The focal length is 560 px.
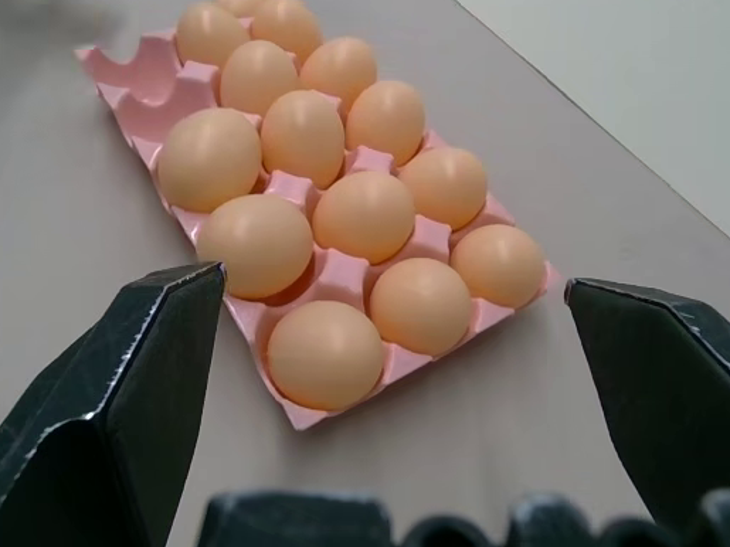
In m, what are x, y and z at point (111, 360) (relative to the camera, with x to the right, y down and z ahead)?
(-0.028, 0.010, 0.062)

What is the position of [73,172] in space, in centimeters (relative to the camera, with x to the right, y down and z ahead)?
(-14.2, -5.0, 26.9)

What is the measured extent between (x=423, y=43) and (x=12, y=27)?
0.270 metres

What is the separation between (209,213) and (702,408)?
0.634ft

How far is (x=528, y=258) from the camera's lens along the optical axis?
9.18 inches

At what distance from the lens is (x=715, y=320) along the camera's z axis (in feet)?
0.235

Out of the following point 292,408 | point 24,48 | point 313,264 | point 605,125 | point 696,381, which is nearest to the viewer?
point 696,381

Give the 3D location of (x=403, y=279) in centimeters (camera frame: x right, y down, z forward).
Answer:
(1.5, 0.2, 21.6)

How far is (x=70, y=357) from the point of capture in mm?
63

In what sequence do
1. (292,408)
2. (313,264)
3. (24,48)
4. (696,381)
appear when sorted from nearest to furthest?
(696,381)
(292,408)
(313,264)
(24,48)

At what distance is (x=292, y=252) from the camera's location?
208 millimetres

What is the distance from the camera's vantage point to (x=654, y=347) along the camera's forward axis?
0.077 m

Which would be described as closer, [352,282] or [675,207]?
[352,282]

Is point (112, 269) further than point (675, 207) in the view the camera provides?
No

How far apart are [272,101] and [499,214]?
0.121 meters

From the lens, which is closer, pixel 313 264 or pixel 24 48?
pixel 313 264

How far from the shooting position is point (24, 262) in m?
0.235

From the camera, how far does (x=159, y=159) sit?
232 mm

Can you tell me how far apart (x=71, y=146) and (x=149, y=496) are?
0.261m

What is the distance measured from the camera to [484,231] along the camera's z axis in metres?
0.244

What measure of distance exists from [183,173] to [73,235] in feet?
0.218

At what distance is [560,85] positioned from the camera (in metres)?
0.412

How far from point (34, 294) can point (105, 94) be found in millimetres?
100
